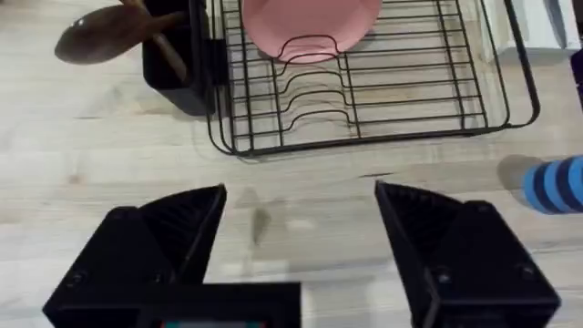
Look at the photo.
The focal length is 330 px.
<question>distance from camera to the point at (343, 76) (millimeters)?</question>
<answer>500 mm</answer>
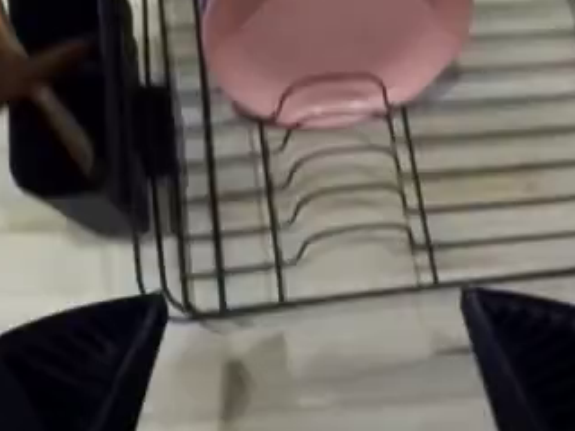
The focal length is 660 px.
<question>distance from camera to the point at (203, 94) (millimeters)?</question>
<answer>505 mm</answer>
